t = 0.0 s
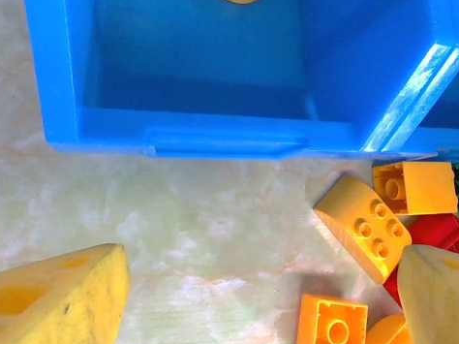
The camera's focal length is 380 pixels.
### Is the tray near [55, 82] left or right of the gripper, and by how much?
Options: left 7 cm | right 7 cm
left 7 cm

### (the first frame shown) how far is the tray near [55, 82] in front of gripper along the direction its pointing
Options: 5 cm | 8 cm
5 cm

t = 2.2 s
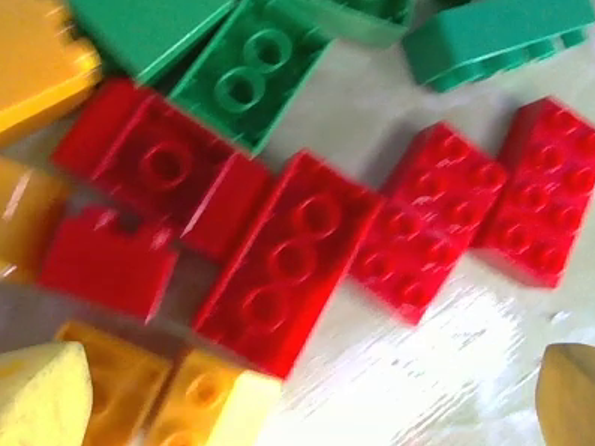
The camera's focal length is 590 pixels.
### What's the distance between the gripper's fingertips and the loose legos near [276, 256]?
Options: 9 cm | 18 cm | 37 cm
9 cm

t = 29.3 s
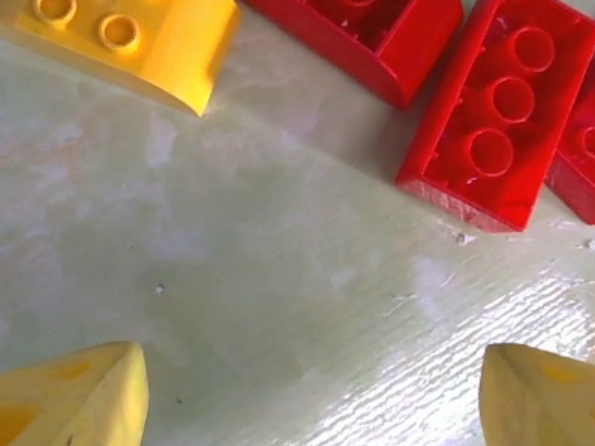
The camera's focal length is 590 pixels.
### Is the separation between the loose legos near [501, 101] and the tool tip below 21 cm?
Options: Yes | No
Yes

